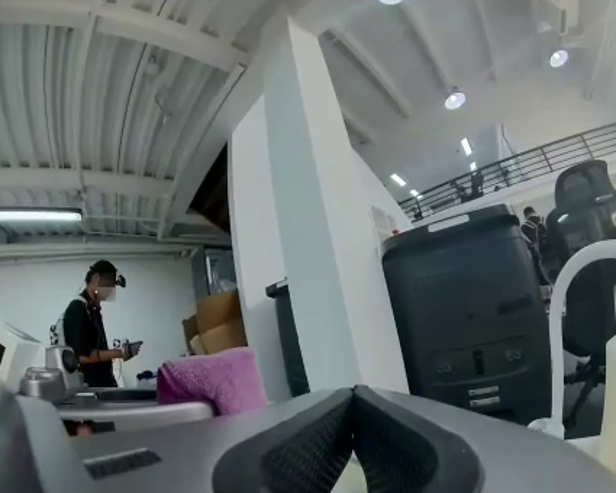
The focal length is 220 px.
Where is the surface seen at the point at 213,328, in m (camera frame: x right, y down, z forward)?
(-0.653, 0.533, 1.397)

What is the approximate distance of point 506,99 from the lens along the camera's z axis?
3.742 m

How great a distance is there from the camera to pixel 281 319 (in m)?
1.236

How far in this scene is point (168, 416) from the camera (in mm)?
98

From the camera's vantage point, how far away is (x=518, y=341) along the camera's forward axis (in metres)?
0.442

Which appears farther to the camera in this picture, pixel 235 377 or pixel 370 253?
pixel 370 253

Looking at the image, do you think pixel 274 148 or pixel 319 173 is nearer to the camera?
pixel 319 173

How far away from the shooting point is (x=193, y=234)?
3444 millimetres

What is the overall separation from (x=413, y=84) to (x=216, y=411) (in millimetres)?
6731

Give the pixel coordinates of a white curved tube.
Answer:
[557, 347]

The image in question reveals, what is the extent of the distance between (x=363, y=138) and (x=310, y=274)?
19.551ft

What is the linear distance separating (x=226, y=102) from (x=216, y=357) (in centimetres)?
189.7

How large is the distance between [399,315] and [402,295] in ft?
0.243

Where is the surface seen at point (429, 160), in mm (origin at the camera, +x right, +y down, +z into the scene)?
(3355, -2580, 5536)

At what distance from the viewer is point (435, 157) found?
541.5 centimetres

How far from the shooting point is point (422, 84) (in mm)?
4552

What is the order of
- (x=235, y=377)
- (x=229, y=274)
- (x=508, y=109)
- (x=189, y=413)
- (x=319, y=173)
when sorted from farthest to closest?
(x=508, y=109), (x=229, y=274), (x=319, y=173), (x=235, y=377), (x=189, y=413)

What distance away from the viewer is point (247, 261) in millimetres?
1511
